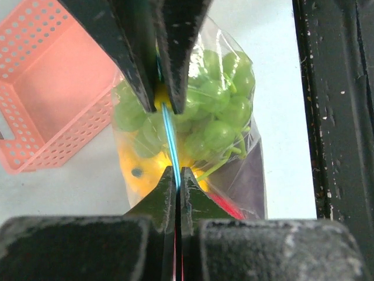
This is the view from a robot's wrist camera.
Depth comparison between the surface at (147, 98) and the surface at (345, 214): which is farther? The surface at (345, 214).
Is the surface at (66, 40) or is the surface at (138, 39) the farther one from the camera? The surface at (66, 40).
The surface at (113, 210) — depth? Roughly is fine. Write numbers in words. Three hundred seventy-eight millimetres.
